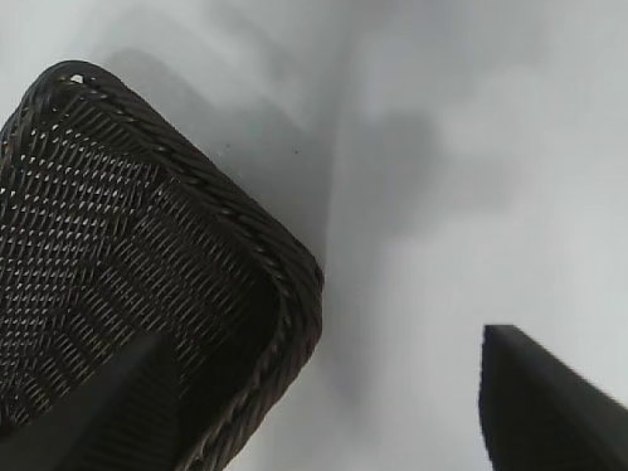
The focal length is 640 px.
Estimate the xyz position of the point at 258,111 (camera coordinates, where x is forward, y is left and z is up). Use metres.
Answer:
(0.397, 0.034, 0.077)

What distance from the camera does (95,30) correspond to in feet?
1.513

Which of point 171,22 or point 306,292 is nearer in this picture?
point 306,292

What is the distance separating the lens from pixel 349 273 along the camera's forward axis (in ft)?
1.188

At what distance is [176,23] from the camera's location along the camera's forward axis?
16.93 inches

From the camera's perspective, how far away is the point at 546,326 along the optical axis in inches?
12.47

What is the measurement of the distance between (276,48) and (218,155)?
76 mm

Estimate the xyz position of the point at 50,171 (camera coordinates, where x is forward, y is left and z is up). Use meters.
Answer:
(0.366, 0.148, 0.036)

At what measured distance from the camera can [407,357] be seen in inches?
13.54

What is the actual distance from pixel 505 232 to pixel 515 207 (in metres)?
0.014

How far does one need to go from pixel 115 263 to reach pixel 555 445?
0.363 meters

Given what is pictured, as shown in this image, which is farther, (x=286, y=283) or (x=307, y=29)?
(x=307, y=29)

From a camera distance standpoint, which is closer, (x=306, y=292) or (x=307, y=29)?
(x=306, y=292)

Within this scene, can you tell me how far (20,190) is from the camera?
0.360 m

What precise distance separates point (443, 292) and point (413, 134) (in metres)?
0.088

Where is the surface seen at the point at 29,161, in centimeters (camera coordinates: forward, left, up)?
(35.4, 15.5, 4.0)

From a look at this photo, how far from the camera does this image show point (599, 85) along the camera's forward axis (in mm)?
317

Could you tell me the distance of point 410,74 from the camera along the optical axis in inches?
14.05

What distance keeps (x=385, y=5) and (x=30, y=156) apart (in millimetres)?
215

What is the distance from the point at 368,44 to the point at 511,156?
0.349ft

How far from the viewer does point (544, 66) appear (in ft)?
1.076
